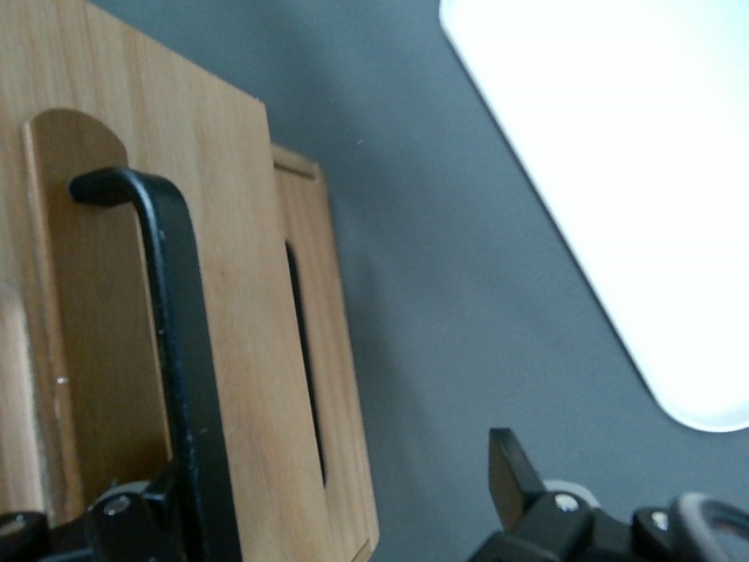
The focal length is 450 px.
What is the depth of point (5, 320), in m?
0.12
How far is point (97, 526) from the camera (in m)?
0.09
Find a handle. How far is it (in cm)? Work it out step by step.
Location: (180, 322)
Opposite edges: (117, 167), (238, 538)
Size in the image = √((238 − 117)² + (538 − 167)²) = 390 px
Physical size ≈ 11.0 cm
Depth = focal length × physical size / size in the image = 450 × 11.0 / 390 = 12.7 cm
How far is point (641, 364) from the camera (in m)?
0.32
